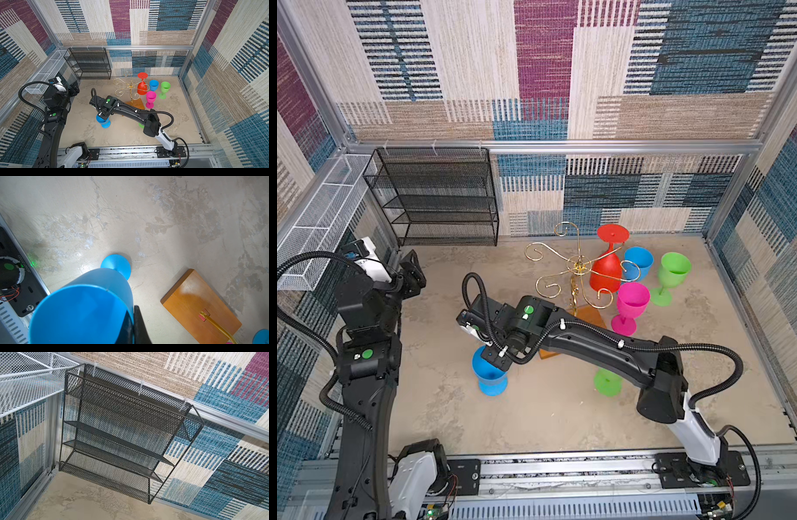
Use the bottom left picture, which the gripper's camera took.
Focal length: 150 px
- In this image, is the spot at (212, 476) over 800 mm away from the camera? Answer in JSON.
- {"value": false}
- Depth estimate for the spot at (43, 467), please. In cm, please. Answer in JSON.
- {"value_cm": 56.9}
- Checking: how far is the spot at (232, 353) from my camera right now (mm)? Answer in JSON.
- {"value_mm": 436}
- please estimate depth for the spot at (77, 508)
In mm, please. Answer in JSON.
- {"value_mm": 460}
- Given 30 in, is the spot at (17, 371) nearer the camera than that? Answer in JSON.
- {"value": true}
